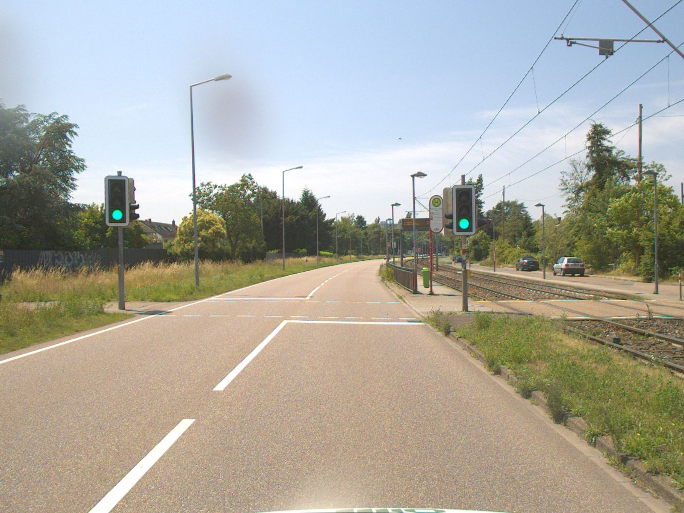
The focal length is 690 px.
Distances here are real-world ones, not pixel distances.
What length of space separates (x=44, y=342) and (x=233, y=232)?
6716 centimetres

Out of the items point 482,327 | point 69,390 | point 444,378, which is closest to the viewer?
point 69,390

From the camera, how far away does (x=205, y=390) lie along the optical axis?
7869mm

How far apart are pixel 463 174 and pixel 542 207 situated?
25.1m

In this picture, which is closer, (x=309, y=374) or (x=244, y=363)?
(x=309, y=374)

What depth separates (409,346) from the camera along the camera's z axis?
468 inches

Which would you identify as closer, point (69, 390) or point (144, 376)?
point (69, 390)

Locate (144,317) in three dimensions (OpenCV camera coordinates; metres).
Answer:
(-4.94, 1.45, 17.37)

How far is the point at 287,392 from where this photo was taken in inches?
303

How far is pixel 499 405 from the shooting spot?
7.15m

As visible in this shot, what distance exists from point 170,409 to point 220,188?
71.7m

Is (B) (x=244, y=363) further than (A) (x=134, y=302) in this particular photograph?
No

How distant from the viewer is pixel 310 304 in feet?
72.7

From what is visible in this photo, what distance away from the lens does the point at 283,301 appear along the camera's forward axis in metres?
23.3

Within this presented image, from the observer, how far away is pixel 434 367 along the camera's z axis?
31.5 feet

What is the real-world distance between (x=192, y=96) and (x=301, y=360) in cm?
2116

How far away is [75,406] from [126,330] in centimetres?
746

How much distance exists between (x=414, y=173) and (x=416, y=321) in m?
11.3

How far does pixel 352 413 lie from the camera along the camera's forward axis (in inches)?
268

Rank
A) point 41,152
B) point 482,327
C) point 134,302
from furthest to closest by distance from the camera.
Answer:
point 41,152 > point 134,302 > point 482,327

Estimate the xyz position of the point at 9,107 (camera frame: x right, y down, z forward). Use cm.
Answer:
(-1923, -818, 4021)

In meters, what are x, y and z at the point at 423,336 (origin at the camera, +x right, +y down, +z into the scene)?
(1.60, 1.49, 13.50)

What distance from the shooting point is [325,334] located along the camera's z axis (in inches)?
537
